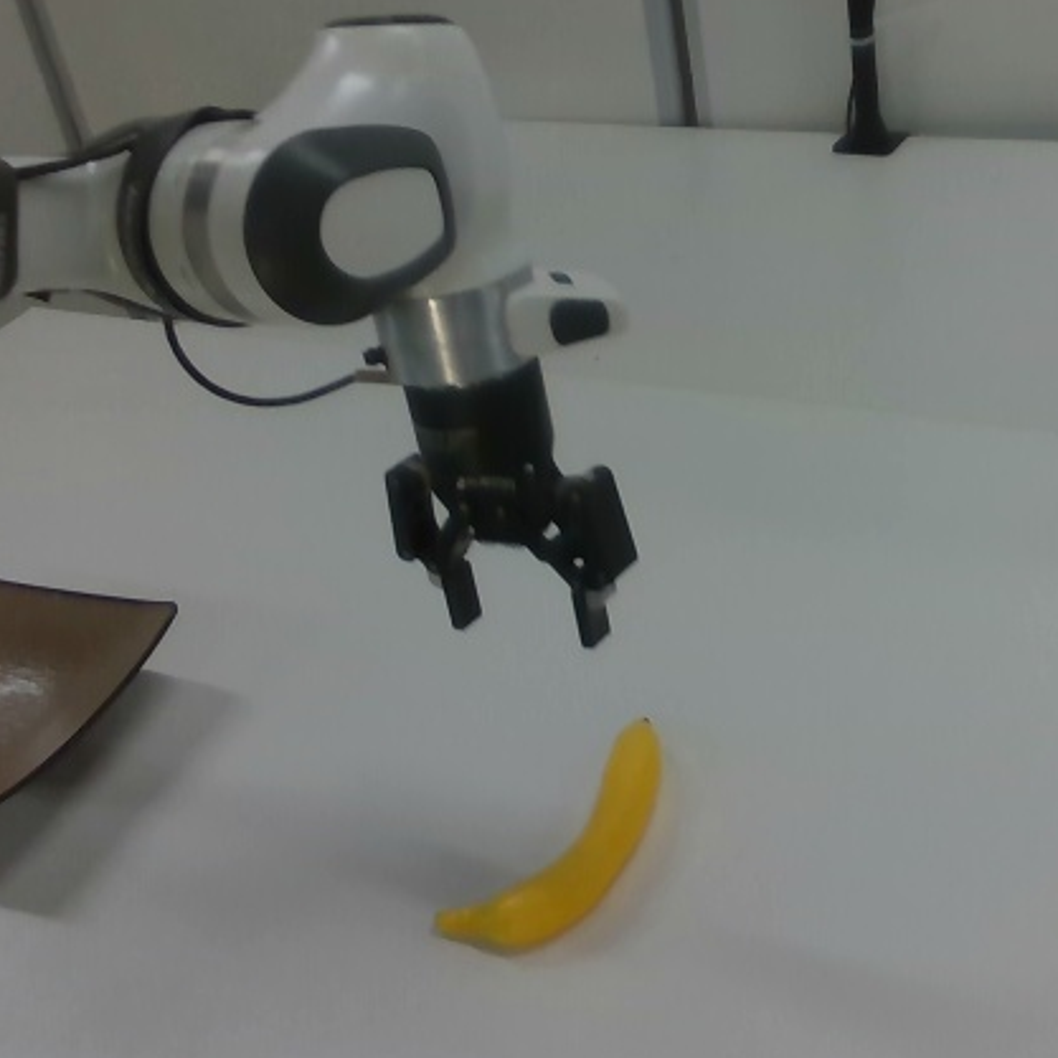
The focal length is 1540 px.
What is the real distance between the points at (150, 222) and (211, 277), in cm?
4.5
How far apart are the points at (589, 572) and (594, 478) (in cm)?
5.5
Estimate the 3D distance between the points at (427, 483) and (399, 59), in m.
0.252
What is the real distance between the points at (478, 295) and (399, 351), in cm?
5.3
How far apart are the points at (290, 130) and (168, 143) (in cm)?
7.8
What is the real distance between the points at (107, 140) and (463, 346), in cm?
20.0
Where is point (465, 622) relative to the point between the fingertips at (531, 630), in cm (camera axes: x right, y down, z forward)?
-4.0, -0.3, 1.6
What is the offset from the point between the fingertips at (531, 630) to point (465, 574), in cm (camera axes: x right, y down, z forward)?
-4.0, -3.1, 1.3
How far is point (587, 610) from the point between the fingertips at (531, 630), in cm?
5.4
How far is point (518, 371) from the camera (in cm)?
82.2
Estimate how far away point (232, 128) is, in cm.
71.7
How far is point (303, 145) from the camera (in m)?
0.682
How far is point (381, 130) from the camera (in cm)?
71.1
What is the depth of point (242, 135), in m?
0.700
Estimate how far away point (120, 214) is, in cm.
72.8
